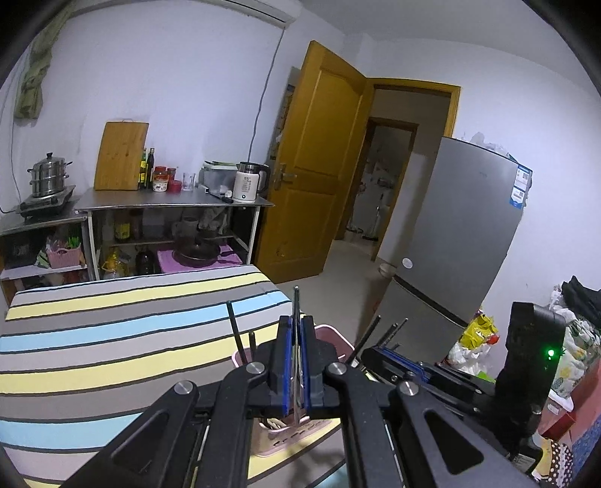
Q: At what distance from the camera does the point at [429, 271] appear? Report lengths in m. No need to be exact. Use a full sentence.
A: The camera is separated from the point at [429, 271] by 1.0m.
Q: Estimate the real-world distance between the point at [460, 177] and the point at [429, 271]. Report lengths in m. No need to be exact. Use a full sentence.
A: The real-world distance between the point at [460, 177] and the point at [429, 271] is approximately 0.5m.
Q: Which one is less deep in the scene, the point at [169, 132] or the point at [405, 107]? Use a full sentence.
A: In the depth comparison of the point at [169, 132] and the point at [405, 107], the closer one is the point at [169, 132].
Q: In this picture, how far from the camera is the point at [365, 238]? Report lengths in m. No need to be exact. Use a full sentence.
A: The estimated depth of the point at [365, 238] from the camera is 3.9m.
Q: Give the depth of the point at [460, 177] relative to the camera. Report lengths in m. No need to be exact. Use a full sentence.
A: The z-distance from the camera to the point at [460, 177] is 0.9m.
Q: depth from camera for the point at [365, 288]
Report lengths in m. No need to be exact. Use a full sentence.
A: The point at [365, 288] has a depth from the camera of 2.3m.
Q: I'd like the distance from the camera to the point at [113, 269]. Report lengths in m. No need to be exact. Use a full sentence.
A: The picture puts the point at [113, 269] at a depth of 1.1m.
